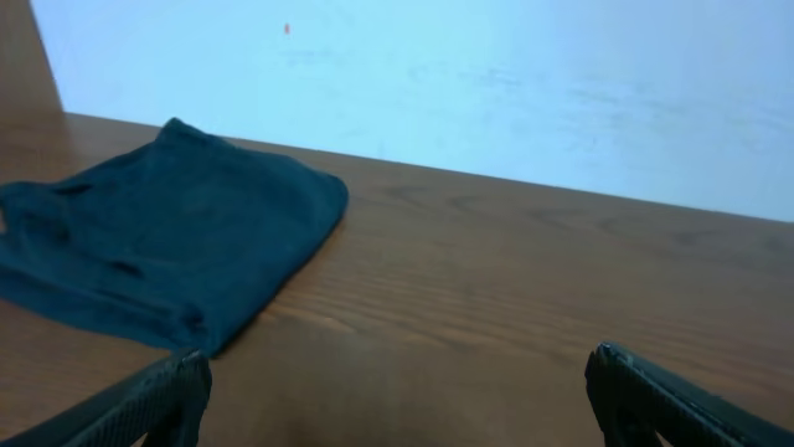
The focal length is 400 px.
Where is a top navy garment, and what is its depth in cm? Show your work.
Position in the image: (155, 246)
Edges: (10, 184), (288, 277)
Size in pixels = √((288 - 10)² + (277 - 184)²) = 293 px
Physical size ≈ 24.7 cm
Distance = focal length · physical size / size in pixels = 400 · 24.7 / 293 = 33.7 cm
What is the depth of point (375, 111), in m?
0.581
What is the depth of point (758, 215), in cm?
62.0
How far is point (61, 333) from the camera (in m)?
0.278
